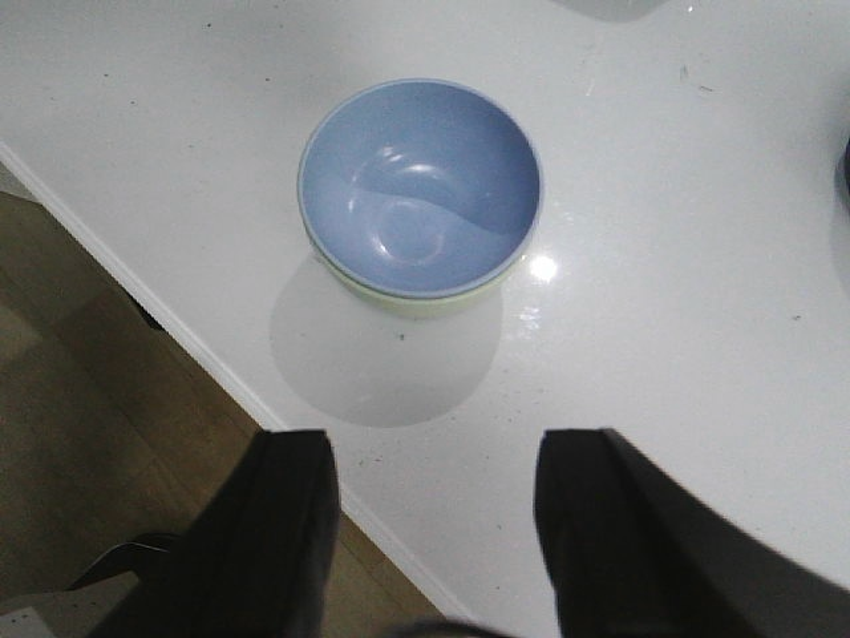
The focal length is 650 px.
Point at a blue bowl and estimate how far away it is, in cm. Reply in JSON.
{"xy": [420, 173], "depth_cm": 41.5}
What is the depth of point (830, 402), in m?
0.38
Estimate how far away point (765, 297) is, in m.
0.41
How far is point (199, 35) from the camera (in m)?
0.51
